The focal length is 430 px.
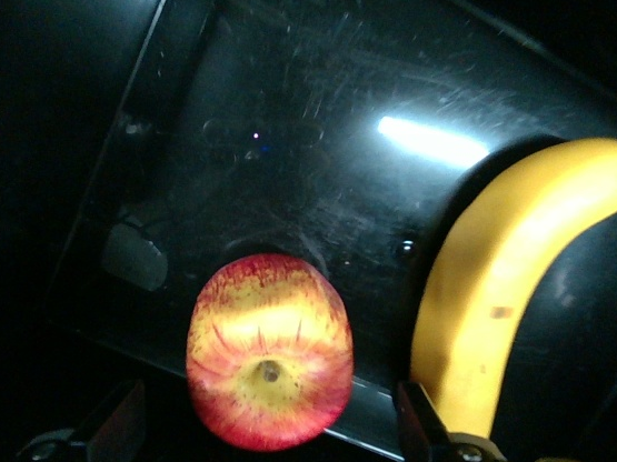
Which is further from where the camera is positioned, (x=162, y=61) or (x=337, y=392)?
(x=162, y=61)

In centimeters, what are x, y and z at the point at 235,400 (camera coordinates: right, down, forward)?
(-2.6, 6.0, 15.0)

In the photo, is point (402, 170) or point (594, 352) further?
point (594, 352)

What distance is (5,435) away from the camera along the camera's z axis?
0.492ft

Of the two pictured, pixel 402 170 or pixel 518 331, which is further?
pixel 518 331

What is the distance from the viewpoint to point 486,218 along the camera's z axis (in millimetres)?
185

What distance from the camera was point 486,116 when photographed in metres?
0.203

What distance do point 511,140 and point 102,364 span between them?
22.3cm

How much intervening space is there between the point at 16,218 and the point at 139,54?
0.085 m

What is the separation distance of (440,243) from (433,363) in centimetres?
5.8

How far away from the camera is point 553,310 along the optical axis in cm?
22.8

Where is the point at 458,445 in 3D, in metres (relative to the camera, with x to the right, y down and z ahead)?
(0.039, 0.055, 0.109)

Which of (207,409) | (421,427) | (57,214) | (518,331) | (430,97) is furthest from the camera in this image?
(518,331)

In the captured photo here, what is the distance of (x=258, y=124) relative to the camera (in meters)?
0.195

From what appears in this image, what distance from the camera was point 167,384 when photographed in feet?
0.695

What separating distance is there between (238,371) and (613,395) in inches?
8.82

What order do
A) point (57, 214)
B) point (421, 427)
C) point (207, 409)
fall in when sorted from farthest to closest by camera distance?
point (57, 214) → point (207, 409) → point (421, 427)

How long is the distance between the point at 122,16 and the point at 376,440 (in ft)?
0.774

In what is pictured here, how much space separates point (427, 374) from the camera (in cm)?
19.5

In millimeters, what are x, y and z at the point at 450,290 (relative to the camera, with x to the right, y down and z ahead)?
(62, 26, 189)

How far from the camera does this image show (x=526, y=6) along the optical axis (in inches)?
6.96

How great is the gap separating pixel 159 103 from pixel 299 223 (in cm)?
8.3

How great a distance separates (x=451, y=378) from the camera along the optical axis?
184 millimetres
